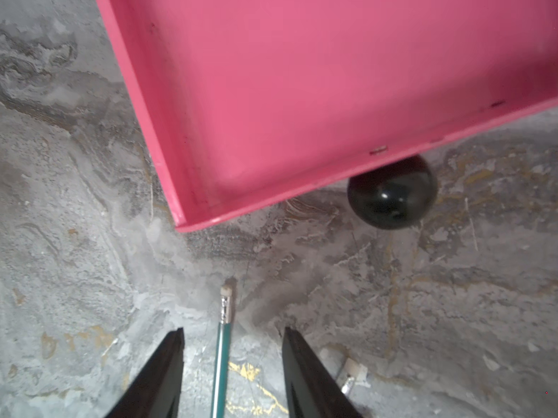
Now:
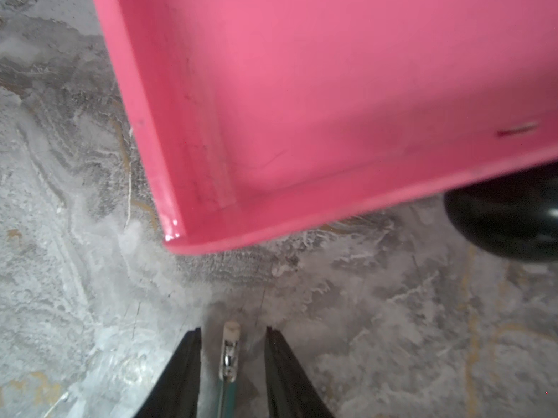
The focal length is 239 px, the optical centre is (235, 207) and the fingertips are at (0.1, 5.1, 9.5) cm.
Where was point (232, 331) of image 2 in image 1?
[226, 290]
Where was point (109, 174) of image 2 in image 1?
[136, 186]
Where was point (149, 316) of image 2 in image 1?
[169, 284]
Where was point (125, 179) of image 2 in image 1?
[148, 189]
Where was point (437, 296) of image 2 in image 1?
[369, 260]
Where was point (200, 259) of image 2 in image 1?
[203, 243]
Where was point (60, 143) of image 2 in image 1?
[100, 165]
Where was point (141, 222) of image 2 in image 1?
[161, 219]
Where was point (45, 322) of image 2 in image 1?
[99, 292]
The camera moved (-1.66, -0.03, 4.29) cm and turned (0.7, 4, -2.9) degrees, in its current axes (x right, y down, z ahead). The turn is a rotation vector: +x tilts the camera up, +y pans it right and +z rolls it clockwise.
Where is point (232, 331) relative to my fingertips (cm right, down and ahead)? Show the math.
Match in image 1: (226, 290)
Lens distortion: small
Corrected for the turn = (226, 290) rotated by (-0.7, -4, 2.9) degrees = (205, 293)
Shift in y = 293 - 331 = -38 px
Pixels from centre = 293 - 207 = 86 px
Depth = (focal length * move down - pixels from centre * move ahead) / shift = (239 * (-0.03) - 86 * 4.29) / (-38) = (-7.17 - 368.94) / (-38) = -376.11 / (-38) = 9.9 cm
Right of the camera ~ -0.1 cm
Down from the camera ~ 4.8 cm
From the fingertips = (right, down, depth) - fingertips = (-0.1, 4.8, 9.9) - (0.1, 5.1, 9.5) = (-0.2, -0.3, 0.4) cm
Would closing now pinch that exact spot? yes
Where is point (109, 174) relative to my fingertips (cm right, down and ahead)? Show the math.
Match in image 1: (136, 186)
Lens distortion: small
Corrected for the turn = (136, 186) rotated by (-0.7, -4, 2.9) degrees = (117, 183)
Shift in y = 183 - 174 = 9 px, too small to triangulate
Depth ~ 12.6 cm
Right of the camera = (x - centre x) * depth / focal length = (109 - 235) * 12.6 / 239 = -6.6 cm
Down from the camera = (y - centre y) * depth / focal length = (174 - 207) * 12.6 / 239 = -1.7 cm
From the fingertips = (right, down, depth) - fingertips = (-6.6, -1.7, 12.6) - (0.1, 5.1, 9.5) = (-6.7, -6.8, 3.1) cm
Would closing now pinch that exact spot? no
